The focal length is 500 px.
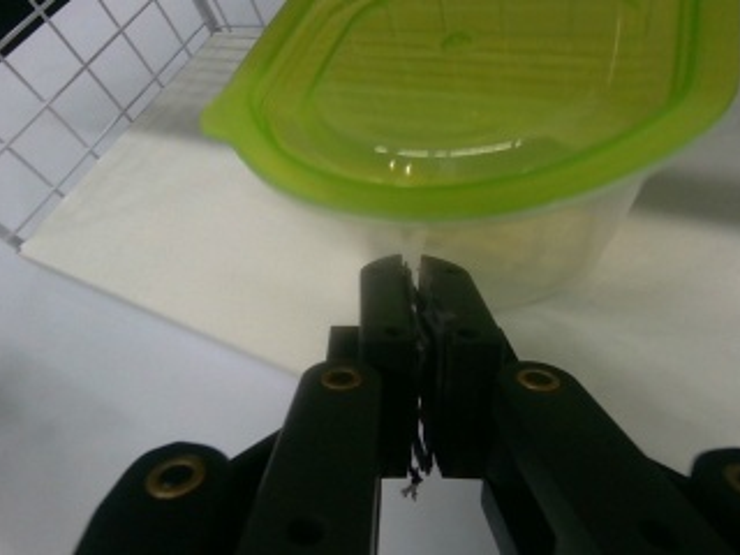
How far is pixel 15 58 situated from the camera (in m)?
0.36

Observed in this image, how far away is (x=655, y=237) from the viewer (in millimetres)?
136

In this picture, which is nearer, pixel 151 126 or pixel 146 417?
pixel 146 417

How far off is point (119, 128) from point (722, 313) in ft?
0.91

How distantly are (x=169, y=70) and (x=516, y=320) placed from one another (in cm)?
24.3

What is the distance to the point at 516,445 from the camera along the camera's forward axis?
0.210 feet

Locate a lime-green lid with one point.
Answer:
(484, 128)

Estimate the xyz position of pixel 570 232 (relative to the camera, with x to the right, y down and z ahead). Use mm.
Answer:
(54, -12, 138)

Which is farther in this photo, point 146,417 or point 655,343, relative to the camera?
point 146,417

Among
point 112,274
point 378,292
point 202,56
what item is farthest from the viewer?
point 202,56

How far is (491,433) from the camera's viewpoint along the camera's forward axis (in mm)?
77

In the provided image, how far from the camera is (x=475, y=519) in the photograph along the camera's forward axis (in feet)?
0.41

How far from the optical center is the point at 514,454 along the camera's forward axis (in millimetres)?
65

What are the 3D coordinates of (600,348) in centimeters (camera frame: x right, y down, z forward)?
(5.6, 1.7, 12.4)

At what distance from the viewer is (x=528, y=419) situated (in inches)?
2.49

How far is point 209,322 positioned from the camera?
161mm

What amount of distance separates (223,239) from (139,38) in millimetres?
217

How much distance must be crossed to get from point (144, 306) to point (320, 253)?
6.5 cm
